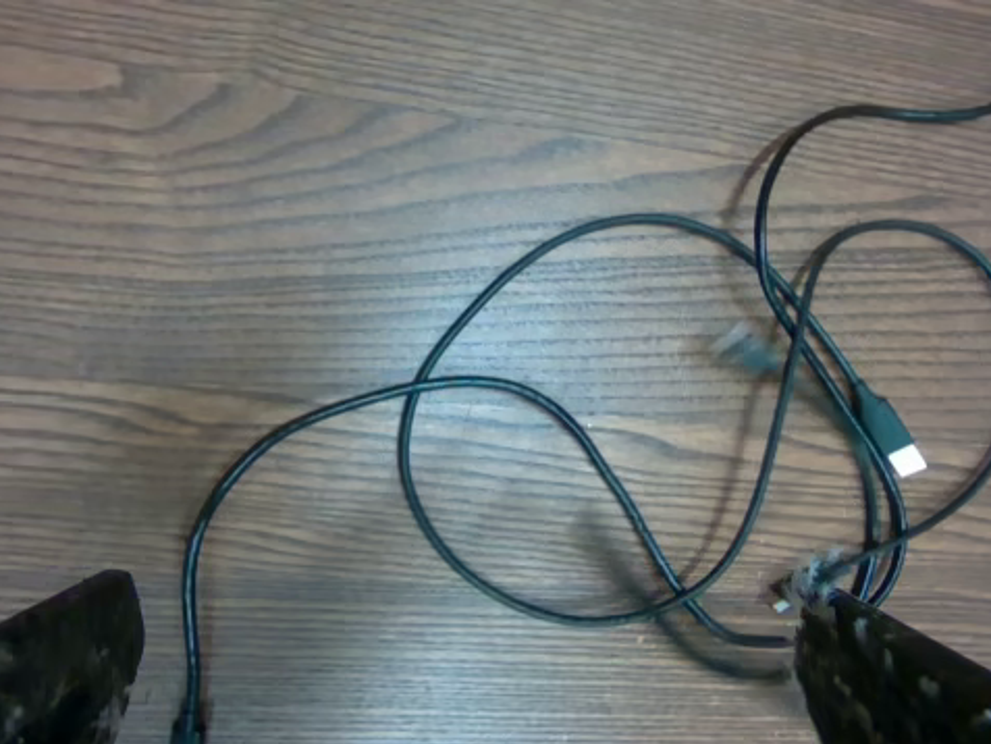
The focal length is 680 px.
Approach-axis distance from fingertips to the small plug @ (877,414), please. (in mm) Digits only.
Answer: 196
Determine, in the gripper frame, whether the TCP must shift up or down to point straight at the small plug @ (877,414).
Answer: down
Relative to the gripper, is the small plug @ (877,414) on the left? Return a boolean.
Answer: false
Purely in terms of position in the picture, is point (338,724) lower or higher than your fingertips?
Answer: lower
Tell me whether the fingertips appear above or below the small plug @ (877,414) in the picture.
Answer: below
